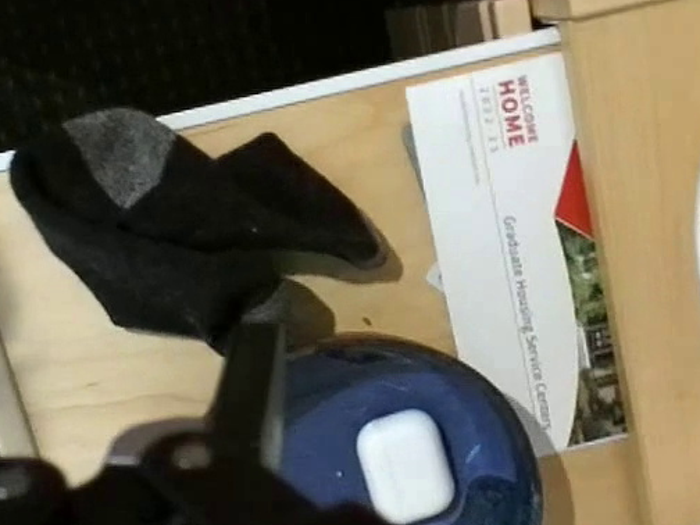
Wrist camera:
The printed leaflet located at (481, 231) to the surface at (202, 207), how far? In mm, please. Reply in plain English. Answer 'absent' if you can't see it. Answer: In the real scene, the printed leaflet located at (481, 231) and the surface at (202, 207) are separated by 152 millimetres, point to point.
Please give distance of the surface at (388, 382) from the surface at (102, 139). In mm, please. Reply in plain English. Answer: The actual distance between the surface at (388, 382) and the surface at (102, 139) is close to 195 millimetres.
